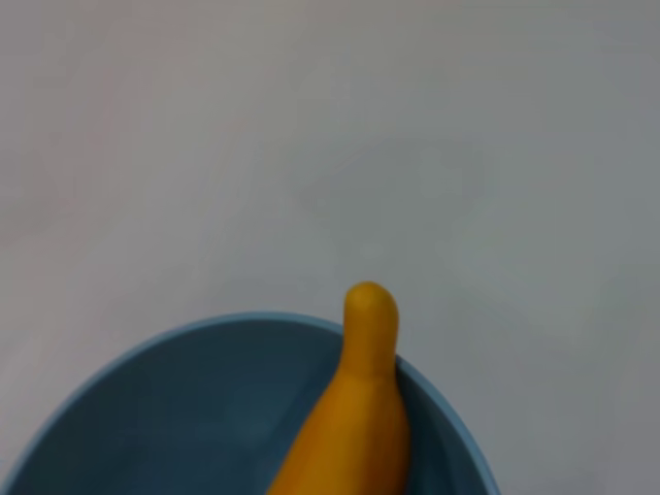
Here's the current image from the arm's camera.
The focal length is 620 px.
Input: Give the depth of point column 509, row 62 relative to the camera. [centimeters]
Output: Close to 35.9 cm.
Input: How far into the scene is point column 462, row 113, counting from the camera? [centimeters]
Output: Approximately 34.4 cm.
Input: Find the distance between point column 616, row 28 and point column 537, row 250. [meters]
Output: Close to 0.160 m.
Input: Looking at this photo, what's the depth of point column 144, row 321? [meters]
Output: That's 0.304 m.
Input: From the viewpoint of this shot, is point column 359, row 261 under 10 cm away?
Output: No
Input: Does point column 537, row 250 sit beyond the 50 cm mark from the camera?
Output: No
